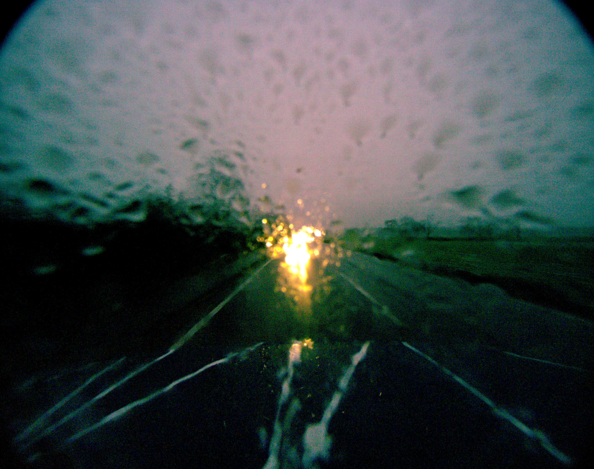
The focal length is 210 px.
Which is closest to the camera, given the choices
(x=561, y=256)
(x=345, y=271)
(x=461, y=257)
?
(x=345, y=271)

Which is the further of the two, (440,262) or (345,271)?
(440,262)

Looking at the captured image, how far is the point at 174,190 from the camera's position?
50.6 meters

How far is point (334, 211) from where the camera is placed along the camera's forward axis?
2.39 metres

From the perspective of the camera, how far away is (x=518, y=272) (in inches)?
590

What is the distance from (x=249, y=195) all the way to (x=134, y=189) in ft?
90.6

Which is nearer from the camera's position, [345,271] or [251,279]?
[251,279]

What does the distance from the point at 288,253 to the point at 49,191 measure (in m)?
29.0

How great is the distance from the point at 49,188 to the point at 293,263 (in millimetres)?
31546

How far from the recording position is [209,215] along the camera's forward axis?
25714 mm

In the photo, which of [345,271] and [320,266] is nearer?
[345,271]

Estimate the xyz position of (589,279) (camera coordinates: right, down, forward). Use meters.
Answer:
(17.47, 2.58, 12.51)

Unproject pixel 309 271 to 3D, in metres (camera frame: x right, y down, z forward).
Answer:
(0.51, 1.56, 9.42)

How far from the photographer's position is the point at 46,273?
220 inches

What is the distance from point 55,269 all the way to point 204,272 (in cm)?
568

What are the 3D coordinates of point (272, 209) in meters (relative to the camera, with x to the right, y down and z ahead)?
(-7.33, -7.72, 59.16)

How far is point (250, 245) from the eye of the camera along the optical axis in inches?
1080

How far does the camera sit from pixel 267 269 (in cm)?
1011

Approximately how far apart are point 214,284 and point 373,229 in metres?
7.33

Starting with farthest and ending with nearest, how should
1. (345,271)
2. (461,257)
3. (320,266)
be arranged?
(461,257) > (320,266) > (345,271)

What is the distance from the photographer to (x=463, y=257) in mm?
24484

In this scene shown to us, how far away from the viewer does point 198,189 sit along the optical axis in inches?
1086

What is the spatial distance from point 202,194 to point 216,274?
1803 cm
